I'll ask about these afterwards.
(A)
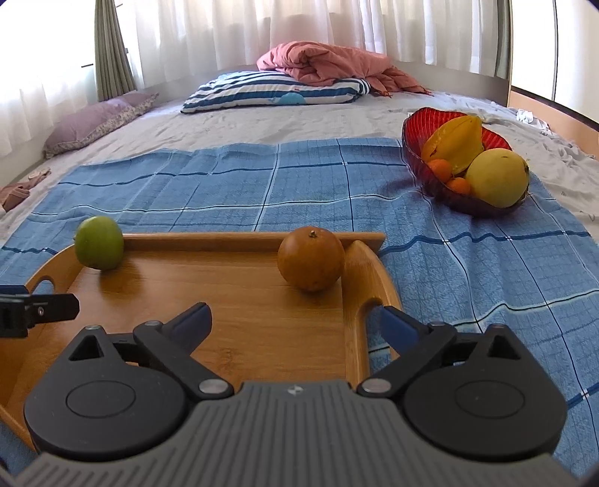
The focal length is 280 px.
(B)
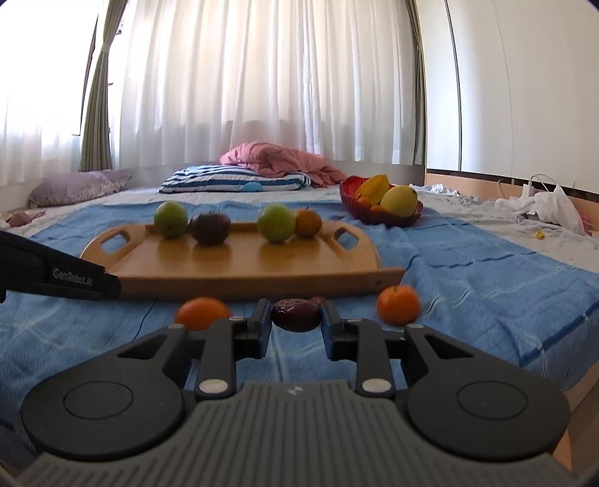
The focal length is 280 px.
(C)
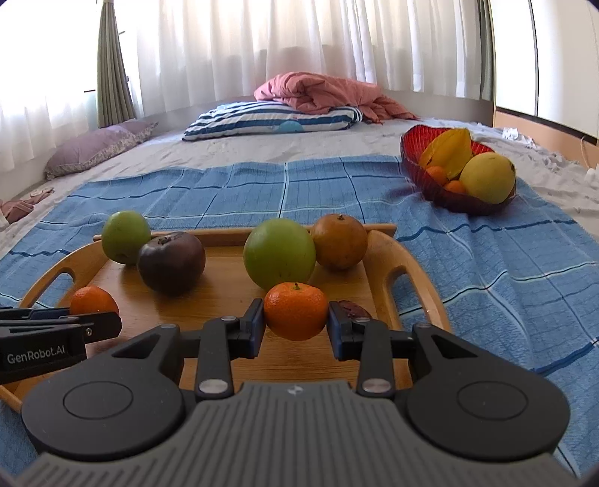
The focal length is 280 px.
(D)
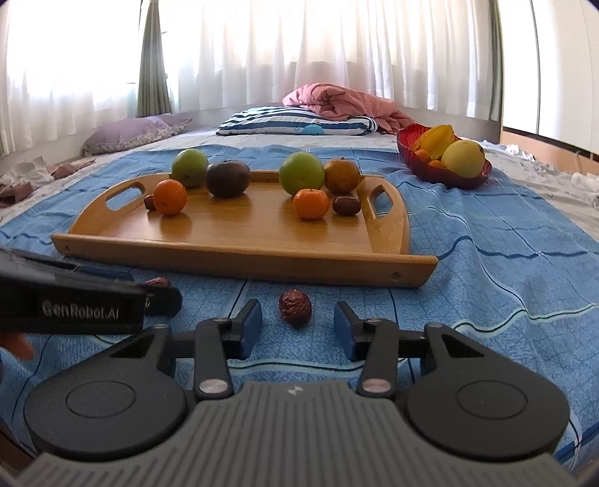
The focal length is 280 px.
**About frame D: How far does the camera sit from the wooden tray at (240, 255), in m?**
0.200 metres, roughly.

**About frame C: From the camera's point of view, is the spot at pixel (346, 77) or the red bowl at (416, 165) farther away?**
The more distant is the spot at pixel (346, 77).

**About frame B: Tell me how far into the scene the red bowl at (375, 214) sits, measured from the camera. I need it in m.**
Close to 0.602 metres.

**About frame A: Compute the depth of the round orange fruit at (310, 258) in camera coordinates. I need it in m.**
About 0.206 metres from the camera.

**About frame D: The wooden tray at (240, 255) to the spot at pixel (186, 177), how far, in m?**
Best guess: 0.246 metres.

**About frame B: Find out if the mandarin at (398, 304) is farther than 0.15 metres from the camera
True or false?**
true

